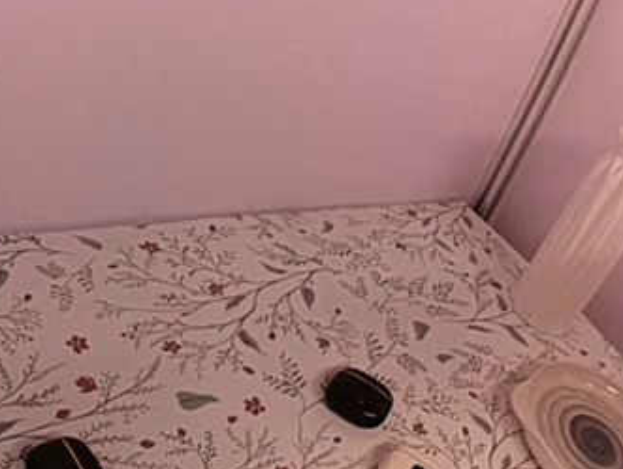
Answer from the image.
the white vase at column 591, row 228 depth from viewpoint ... 631 mm
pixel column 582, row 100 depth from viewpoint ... 799 mm
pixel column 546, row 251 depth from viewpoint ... 679 mm
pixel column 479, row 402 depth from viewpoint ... 563 mm
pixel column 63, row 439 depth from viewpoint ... 362 mm
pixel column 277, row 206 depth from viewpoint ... 709 mm
